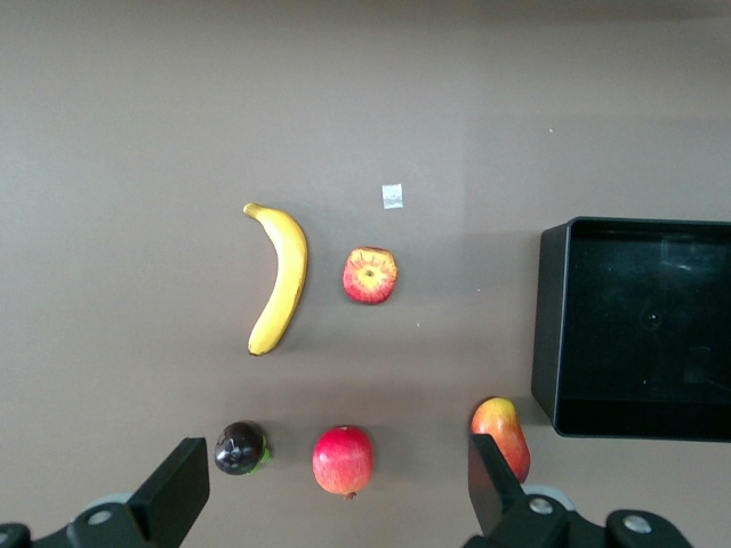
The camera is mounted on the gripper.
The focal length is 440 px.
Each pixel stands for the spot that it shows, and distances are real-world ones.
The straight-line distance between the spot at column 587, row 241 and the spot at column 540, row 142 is 14.0cm.
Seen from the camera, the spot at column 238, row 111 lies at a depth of 55.8cm.
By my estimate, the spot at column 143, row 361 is 58.3cm from the camera.
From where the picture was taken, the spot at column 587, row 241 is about 56.5cm away.
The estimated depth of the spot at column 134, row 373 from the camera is 58.4cm.
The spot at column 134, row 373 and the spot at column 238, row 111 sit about 37.0cm from each other.
